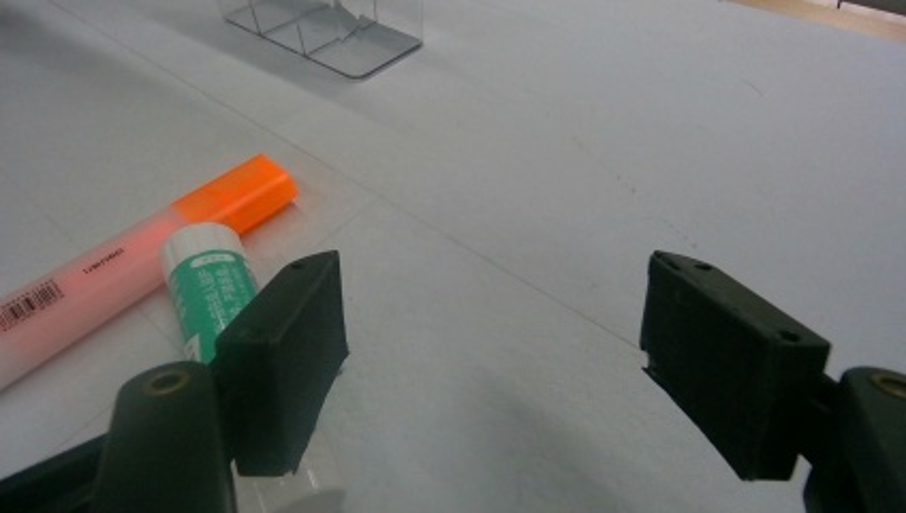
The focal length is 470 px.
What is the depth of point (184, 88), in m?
0.247
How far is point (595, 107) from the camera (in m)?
0.239
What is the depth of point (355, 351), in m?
0.150
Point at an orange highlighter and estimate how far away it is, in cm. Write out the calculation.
Location: (137, 257)
Edge pixels: (118, 238), (152, 292)
Apparent size = sqrt((152 - 118)^2 + (292 - 238)^2) = 64 px
Actual size ≈ 2.2 cm
Depth = focal length * actual size / apparent size = 470 * 2.2 / 64 = 16.2 cm
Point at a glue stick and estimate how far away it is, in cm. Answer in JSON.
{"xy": [208, 281], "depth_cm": 13.5}
